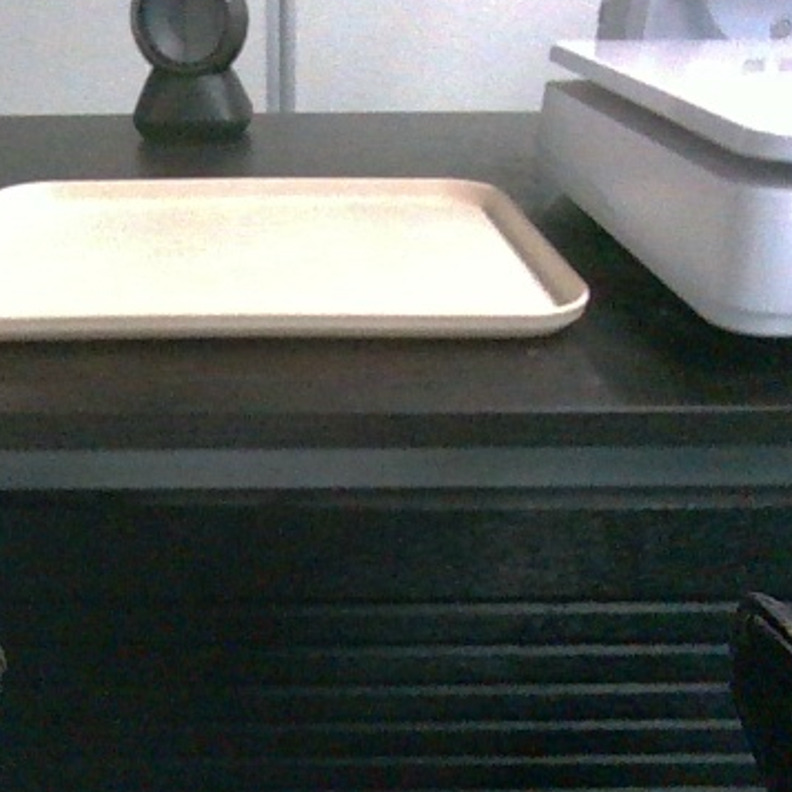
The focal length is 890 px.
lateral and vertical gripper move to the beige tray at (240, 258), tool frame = Left: 3 cm / down: 8 cm.
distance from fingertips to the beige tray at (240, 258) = 38 cm.
